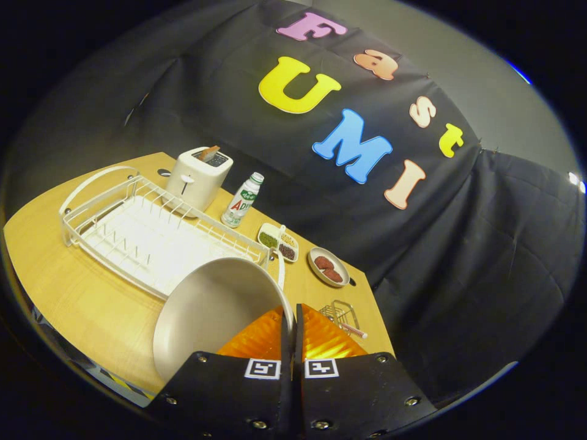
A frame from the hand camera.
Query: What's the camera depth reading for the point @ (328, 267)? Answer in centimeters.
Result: 72.2 cm.
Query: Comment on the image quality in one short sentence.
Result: The view has strong fisheye distortion with dark, rounded edges.
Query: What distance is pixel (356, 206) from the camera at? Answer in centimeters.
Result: 100.7 cm.
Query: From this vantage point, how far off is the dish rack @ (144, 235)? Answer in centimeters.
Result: 35.2 cm.
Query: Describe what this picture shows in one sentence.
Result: A gripper with orange fingers holds a round pan-like object over a table with a dish rack, a white toaster, a bottle and small dishes, in front of a black backdrop with colorful letters.
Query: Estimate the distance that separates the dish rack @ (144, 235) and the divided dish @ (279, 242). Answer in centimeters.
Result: 42.9 cm.
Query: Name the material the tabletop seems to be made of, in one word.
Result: Wood
